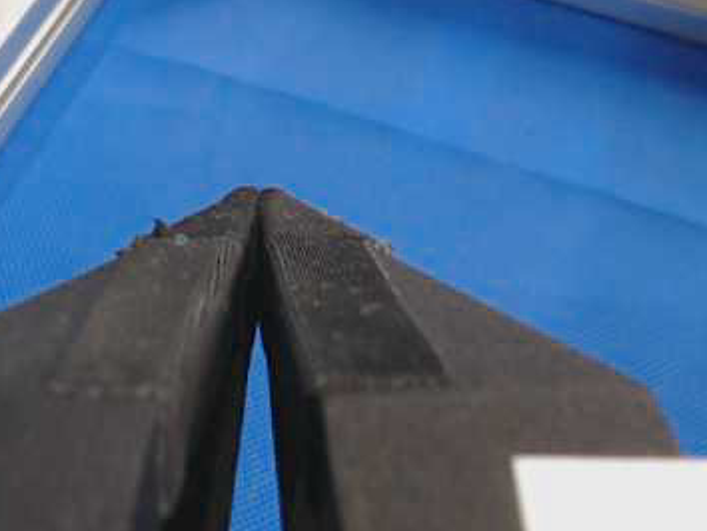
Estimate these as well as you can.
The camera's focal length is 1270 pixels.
From the surface at column 248, row 66 to the surface at column 402, row 18 it is 4.1 cm.
The camera is separated from the surface at column 402, row 18 by 30.6 cm.
When the surface at column 248, row 66 and the surface at column 430, row 326 are compared by camera distance, the farther is the surface at column 248, row 66.
Of the surface at column 404, row 406 and the surface at column 666, row 368, the camera is closer to the surface at column 404, row 406.
Along the camera's viewing axis, the surface at column 534, row 70 is 29.9 cm out.
The surface at column 24, row 168 appears at a camera distance of 26.7 cm.
